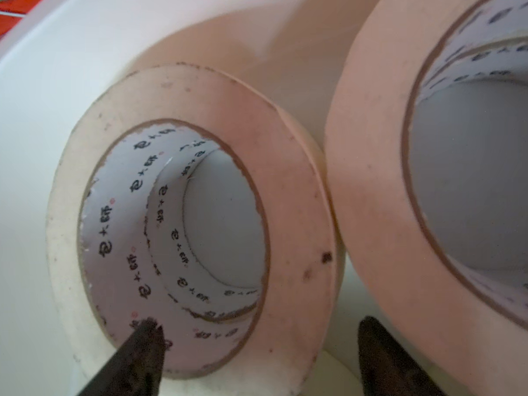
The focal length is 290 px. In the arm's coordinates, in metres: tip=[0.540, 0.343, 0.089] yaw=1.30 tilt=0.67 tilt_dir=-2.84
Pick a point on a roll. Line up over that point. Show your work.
Roll: pixel (192, 233)
Spot straight below the gripper: (259, 335)
Gap right in the picture ≈ -0.070 m
Gap up in the picture ≈ 0.020 m
Picture right, in the arm's axes = (cos(yaw), sin(yaw)) = (cos(1.30), sin(1.30)) = (0.267, 0.964)
Picture up, in the arm's axes = (-sin(yaw), cos(yaw)) = (-0.964, 0.267)
Move = gap right × picture right + gap up × picture up = -0.070 × (0.267, 0.964) + 0.020 × (-0.964, 0.267) = (-0.038, -0.062) m
Goal = tip + move = (0.540, 0.343) + (-0.038, -0.062) = (0.502, 0.281) m
Length of the move = √((-0.038)² + (-0.062)²) = 0.073 m
Lined up before moving (within 0.02 m)? 0.073 ≥ 0.02, so no
